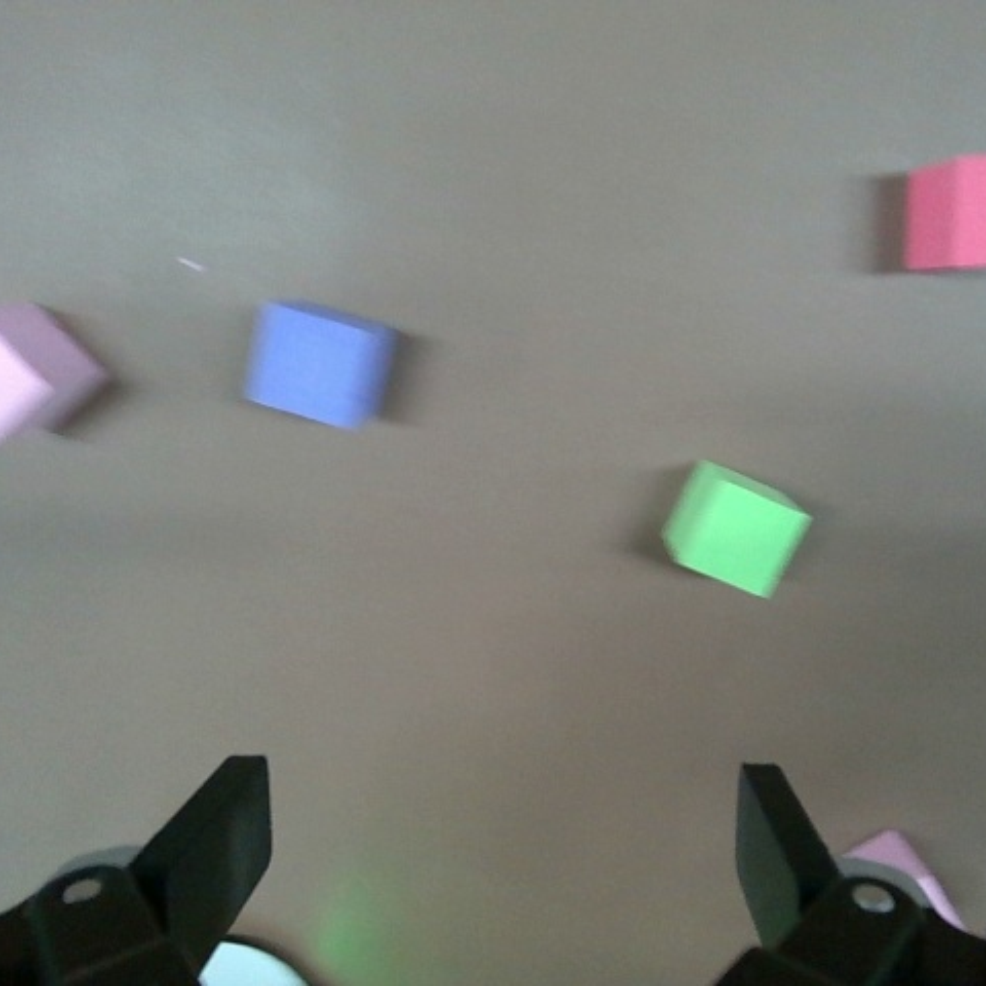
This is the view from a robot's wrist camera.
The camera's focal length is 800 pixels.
### How wide is the green block seen at x=734, y=528 where the fingers would close on it?
8.4 cm

### distance from camera to the light blue block seen at x=317, y=364?
45.9 cm

